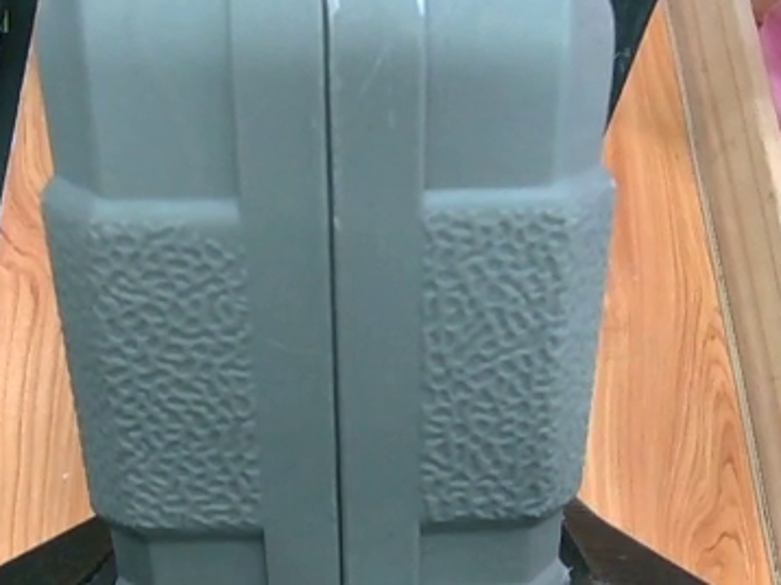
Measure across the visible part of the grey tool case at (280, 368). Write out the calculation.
True span ~ 4.6 cm
Edges: (70, 368), (592, 368)
Span in the image = 592 - 70 = 522 px
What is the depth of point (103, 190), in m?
0.068
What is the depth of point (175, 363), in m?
0.072
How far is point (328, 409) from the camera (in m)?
0.074
